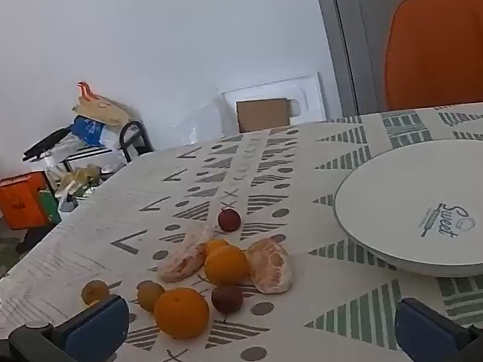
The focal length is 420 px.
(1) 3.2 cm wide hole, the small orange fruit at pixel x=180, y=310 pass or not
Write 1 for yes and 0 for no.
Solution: 0
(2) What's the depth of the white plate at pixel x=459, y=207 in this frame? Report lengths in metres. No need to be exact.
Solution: 0.34 m.
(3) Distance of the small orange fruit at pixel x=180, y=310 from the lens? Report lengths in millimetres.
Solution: 296 mm.
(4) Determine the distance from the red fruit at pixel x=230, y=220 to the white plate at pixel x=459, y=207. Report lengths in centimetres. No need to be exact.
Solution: 23 cm.
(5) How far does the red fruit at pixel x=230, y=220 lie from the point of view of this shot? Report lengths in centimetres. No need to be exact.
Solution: 42 cm.
